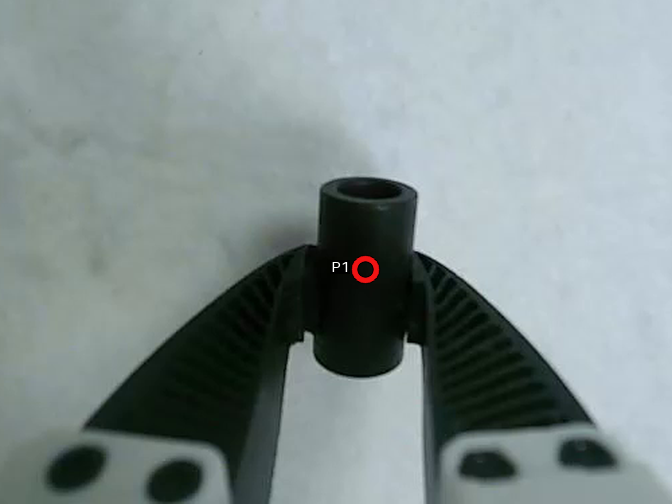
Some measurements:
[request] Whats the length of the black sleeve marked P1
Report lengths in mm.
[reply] About 41 mm
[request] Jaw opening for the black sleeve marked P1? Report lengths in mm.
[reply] About 19 mm
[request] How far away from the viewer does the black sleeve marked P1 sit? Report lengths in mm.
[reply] About 118 mm
